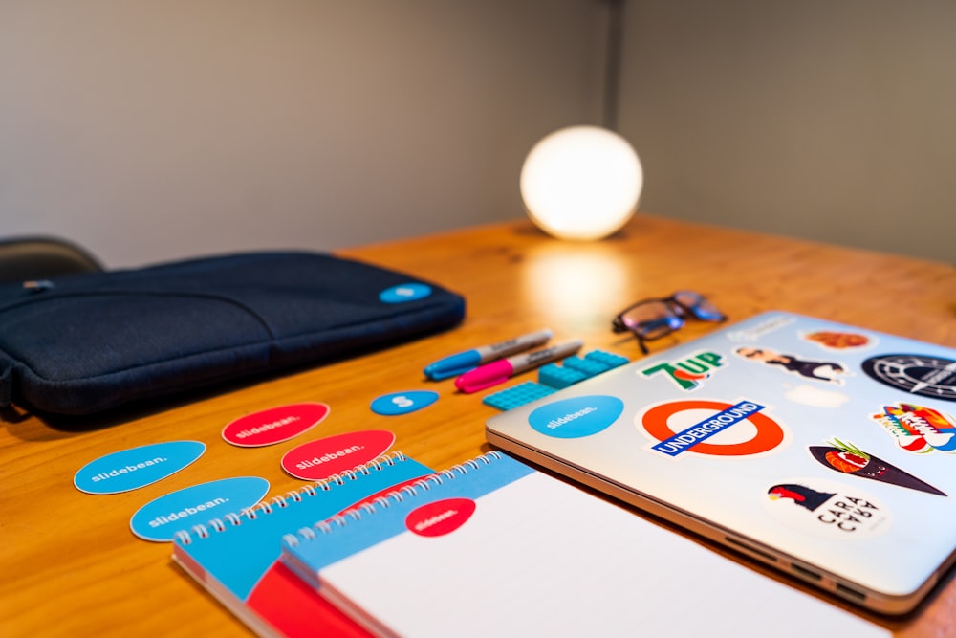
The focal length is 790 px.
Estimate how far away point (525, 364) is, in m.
0.74
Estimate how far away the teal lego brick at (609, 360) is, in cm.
75.0
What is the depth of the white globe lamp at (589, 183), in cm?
123.6
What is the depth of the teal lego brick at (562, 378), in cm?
71.0
